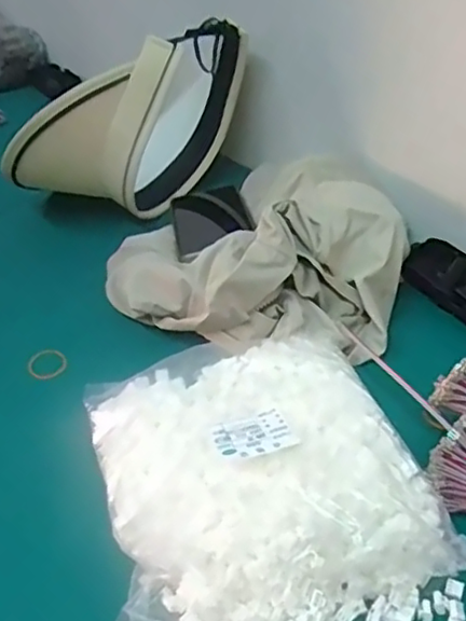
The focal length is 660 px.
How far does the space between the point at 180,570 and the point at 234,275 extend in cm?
21.3

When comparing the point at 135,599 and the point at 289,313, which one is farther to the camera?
the point at 289,313

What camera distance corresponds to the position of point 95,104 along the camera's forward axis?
592 mm

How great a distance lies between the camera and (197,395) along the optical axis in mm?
465

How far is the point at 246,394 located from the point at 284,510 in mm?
98

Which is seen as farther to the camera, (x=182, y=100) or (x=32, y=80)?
(x=32, y=80)

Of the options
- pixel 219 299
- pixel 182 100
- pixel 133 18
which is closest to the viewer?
pixel 219 299

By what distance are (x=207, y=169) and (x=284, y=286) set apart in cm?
27.0

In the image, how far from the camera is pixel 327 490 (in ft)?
1.269

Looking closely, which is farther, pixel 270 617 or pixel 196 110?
pixel 196 110

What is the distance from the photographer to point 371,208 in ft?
1.894

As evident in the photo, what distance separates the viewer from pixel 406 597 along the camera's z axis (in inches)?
14.98

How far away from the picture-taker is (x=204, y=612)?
36.4 centimetres

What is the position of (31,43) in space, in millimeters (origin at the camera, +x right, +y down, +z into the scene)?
(-315, -418, 1017)

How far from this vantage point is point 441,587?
0.386 meters

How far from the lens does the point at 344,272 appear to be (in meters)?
0.547

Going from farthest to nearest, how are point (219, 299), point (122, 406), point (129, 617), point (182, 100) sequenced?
point (182, 100) → point (219, 299) → point (122, 406) → point (129, 617)

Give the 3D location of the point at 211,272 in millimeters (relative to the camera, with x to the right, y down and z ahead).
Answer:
(-16, -30, 516)

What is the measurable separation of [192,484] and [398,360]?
21.3 cm

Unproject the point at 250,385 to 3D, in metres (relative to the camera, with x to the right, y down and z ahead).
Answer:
(0.012, 0.051, 0.455)

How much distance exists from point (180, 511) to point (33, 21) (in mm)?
916

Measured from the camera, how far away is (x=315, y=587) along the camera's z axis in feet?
1.205

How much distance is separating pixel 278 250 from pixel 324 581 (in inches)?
9.54
